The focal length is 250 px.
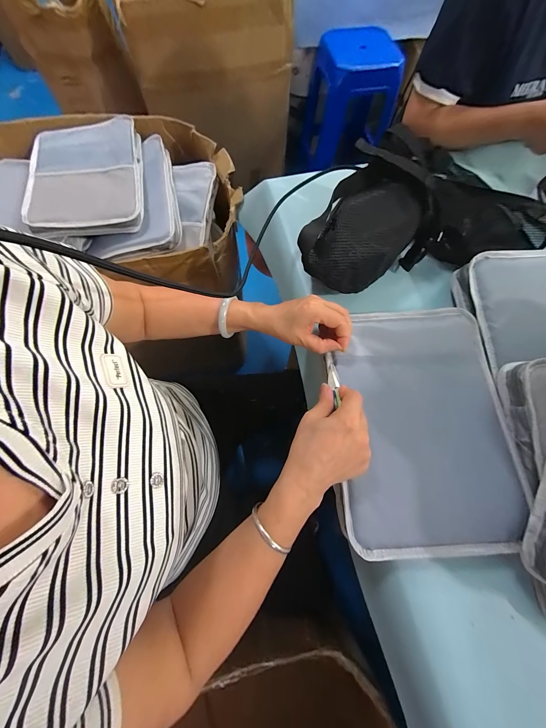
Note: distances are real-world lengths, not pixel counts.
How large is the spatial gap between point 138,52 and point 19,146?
601 mm

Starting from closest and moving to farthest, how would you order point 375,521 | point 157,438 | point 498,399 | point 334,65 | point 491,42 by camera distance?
point 157,438 → point 375,521 → point 498,399 → point 491,42 → point 334,65

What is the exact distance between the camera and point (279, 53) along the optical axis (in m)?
0.943

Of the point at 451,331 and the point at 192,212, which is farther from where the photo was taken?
the point at 192,212

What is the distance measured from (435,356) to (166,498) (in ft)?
1.226

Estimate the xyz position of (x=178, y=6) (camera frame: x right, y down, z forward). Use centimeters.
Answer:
(-29.5, -111.7, 79.3)

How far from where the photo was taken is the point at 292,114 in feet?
4.797

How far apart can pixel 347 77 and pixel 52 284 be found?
1.428 metres

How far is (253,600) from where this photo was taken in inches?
9.68

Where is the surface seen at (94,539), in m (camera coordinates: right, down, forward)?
(-0.124, 0.122, 0.176)

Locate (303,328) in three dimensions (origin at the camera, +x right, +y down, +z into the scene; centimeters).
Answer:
(4.0, -4.7, 33.6)

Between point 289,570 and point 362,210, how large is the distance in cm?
75.0

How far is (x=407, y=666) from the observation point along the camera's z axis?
30.9 cm

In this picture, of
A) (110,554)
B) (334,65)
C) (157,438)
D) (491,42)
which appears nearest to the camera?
(110,554)

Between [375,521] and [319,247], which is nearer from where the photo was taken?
[375,521]

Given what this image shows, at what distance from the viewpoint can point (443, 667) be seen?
27.5cm

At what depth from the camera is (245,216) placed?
56.8cm

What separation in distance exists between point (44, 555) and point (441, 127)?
845 mm

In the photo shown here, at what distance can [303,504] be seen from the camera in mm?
256

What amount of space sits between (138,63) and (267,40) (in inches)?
17.93

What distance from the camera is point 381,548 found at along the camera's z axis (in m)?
0.293

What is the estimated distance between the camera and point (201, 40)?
85.9 centimetres
